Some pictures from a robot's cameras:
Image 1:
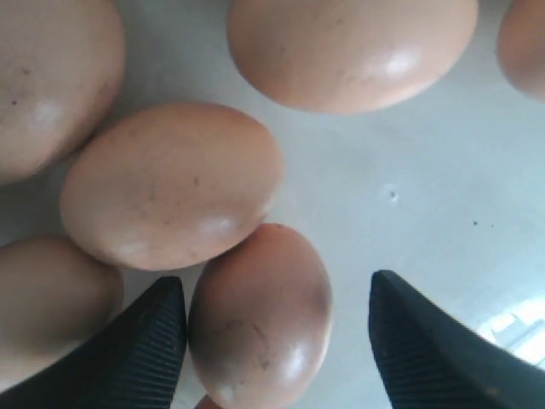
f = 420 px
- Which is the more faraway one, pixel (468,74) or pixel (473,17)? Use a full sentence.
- In terms of distance to the camera, between pixel (468,74) and pixel (473,17) the larger belongs to pixel (468,74).
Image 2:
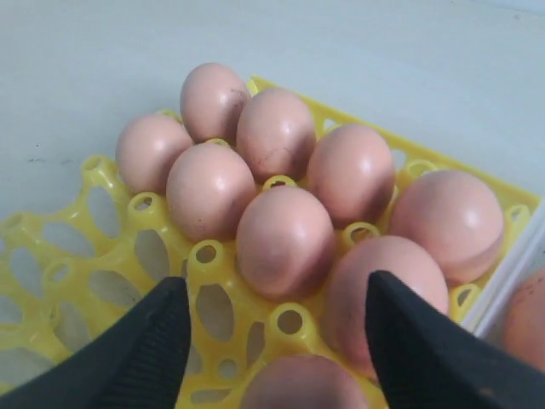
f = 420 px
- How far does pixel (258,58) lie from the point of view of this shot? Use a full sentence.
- The distance between the camera and pixel (258,58) comes out to 0.37 m.
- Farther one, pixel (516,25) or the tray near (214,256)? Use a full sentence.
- Measured from the camera, the farther of pixel (516,25) and the tray near (214,256) is pixel (516,25).
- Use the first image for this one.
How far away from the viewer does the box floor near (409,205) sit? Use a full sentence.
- From where the picture was taken, the box floor near (409,205) is about 0.15 m away.
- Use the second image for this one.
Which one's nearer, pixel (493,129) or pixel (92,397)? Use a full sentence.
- Checking pixel (493,129) against pixel (92,397), the one with less depth is pixel (92,397).
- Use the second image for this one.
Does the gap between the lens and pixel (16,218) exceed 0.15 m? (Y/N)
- Y
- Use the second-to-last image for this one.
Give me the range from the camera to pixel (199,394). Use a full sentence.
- Looking through the camera, pixel (199,394) is about 0.17 m away.
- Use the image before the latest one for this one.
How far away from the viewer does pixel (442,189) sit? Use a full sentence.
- The camera is separated from pixel (442,189) by 0.15 m.
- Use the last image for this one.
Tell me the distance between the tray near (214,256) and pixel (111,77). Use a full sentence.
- In the real scene, the tray near (214,256) and pixel (111,77) are separated by 0.26 m, point to point.
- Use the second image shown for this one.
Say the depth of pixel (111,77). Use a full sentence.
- Seen from the camera, pixel (111,77) lies at a depth of 0.38 m.
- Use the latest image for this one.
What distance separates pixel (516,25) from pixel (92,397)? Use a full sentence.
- Between pixel (516,25) and pixel (92,397), the distance is 0.40 m.
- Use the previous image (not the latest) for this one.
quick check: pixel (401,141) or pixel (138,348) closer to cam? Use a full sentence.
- Out of pixel (401,141) and pixel (138,348), closest to the camera is pixel (138,348).
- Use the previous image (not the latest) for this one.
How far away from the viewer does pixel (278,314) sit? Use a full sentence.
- The camera is separated from pixel (278,314) by 0.10 m.
